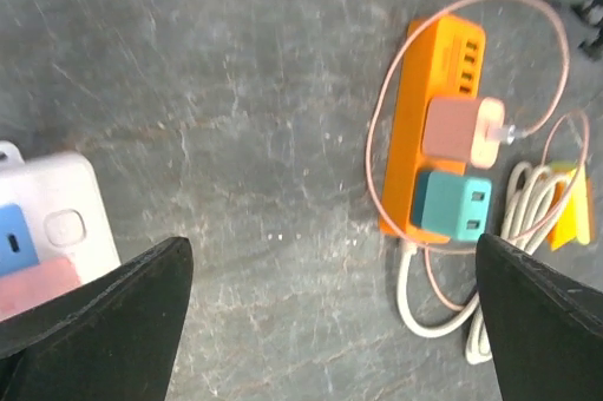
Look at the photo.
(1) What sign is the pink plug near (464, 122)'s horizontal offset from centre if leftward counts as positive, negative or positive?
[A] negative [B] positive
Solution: A
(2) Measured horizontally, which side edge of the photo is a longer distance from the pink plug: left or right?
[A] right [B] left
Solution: B
